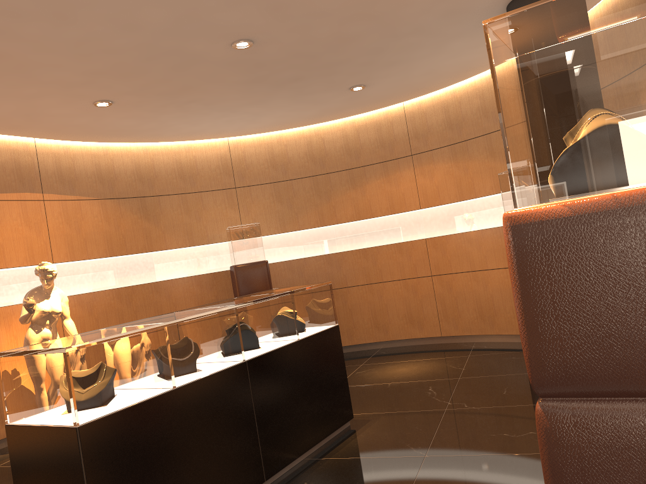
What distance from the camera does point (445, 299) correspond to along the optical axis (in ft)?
24.6

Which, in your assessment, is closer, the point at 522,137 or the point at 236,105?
the point at 522,137

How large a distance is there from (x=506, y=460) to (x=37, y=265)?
17.6 feet

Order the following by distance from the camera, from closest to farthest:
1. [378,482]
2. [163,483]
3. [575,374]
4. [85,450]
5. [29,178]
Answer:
[575,374] → [85,450] → [163,483] → [378,482] → [29,178]

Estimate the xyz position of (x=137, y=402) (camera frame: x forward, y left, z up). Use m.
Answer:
(2.90, 0.96, -0.83)

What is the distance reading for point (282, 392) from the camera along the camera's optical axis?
3.95 m

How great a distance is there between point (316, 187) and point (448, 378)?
3.50m

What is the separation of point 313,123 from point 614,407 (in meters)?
6.94

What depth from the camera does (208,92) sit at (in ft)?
19.1

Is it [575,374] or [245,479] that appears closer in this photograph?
[575,374]

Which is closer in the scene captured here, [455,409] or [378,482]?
[378,482]

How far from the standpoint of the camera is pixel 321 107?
7128 millimetres

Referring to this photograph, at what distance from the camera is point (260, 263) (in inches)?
283

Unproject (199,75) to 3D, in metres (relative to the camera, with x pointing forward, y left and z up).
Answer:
(5.27, 1.16, 1.57)

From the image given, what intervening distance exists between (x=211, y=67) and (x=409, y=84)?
2608mm

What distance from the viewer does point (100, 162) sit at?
23.5 feet

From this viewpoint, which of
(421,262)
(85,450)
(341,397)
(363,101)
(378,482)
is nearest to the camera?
(85,450)

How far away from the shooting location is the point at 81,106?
5603 millimetres

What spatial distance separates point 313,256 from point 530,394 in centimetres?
397

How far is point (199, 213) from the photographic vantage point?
784cm

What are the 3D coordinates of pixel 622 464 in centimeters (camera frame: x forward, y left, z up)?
(132, -71, -53)

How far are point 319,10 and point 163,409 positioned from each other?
308 cm

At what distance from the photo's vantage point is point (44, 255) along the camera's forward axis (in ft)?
21.1
